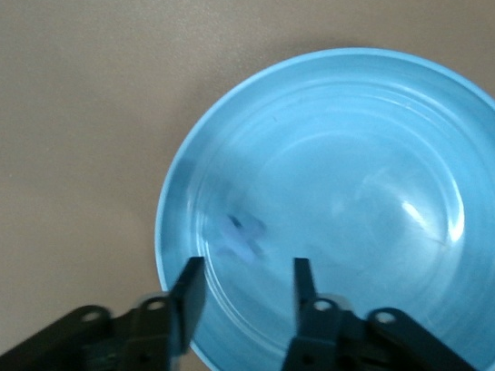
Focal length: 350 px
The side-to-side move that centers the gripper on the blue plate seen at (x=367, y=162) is 64 mm to the right.
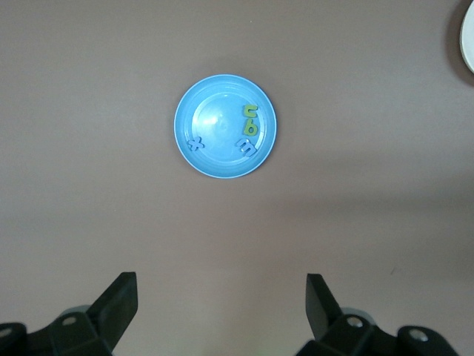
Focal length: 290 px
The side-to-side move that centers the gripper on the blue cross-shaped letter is 79 mm to the left.
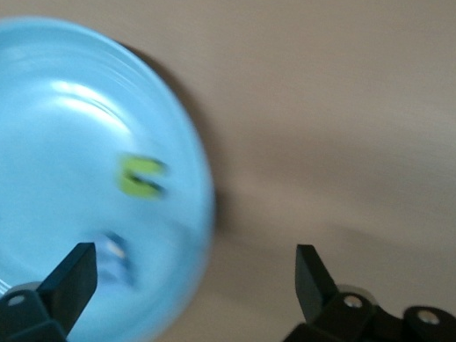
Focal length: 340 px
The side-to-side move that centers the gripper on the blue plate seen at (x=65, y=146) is 83 mm to the left.
